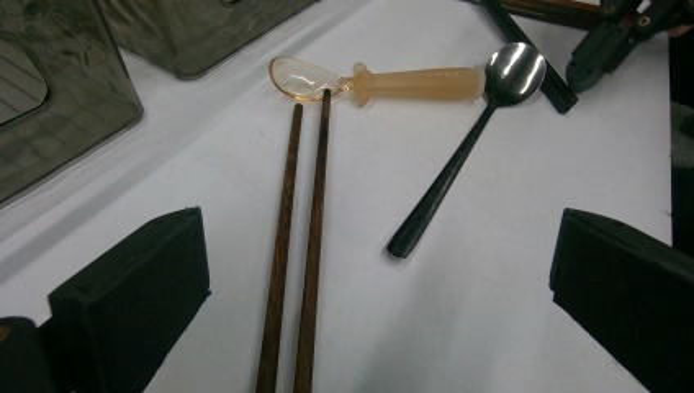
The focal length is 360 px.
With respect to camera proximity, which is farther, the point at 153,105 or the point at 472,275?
the point at 153,105

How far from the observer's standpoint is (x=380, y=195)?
0.575 ft

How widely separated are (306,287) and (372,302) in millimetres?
27

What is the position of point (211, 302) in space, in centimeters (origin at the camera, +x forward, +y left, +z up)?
(13.6, 5.2, -4.0)

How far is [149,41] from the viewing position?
20.0 centimetres

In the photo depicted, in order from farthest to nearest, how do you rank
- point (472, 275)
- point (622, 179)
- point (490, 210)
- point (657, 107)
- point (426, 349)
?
point (657, 107) → point (622, 179) → point (490, 210) → point (472, 275) → point (426, 349)

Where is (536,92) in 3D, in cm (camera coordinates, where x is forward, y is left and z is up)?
(24.1, -12.9, 7.1)

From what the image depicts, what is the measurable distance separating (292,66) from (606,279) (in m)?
0.207

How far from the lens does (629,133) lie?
225 mm

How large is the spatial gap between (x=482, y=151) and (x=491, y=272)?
75mm

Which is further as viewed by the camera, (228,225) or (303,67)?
(303,67)

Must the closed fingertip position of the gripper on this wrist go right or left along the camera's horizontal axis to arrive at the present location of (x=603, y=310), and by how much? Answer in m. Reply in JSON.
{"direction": "right", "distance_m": 0.042}

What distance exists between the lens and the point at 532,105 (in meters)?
0.232

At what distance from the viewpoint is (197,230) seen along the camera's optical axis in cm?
8.0

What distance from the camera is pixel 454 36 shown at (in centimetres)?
27.5

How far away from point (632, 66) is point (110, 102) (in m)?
0.356

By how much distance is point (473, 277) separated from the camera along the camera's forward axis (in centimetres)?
15.4

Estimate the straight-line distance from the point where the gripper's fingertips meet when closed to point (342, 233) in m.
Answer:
0.049

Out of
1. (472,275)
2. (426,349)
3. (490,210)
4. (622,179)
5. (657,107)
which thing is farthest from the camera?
(657,107)

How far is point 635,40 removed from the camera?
21.5cm

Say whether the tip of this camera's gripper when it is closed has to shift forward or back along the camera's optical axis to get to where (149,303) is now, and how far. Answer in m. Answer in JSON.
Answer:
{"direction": "back", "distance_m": 0.049}

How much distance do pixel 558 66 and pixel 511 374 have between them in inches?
9.12

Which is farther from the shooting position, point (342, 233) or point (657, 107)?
point (657, 107)

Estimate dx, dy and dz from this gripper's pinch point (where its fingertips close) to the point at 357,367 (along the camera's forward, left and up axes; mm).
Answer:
(15, 6, -54)

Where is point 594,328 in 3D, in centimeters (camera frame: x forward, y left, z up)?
(7.4, -5.2, -2.8)

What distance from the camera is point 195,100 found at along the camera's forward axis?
20.1 cm

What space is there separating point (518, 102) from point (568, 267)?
0.177 m
